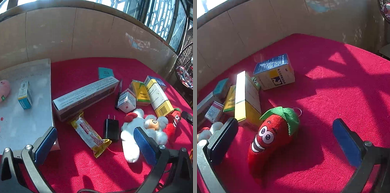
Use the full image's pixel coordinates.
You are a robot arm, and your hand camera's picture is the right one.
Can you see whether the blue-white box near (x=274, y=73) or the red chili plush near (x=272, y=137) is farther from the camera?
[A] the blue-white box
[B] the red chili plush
A
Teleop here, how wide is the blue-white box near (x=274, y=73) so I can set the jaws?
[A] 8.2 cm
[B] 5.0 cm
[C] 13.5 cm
A
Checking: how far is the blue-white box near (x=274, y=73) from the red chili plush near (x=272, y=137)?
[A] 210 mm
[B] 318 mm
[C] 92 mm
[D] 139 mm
D
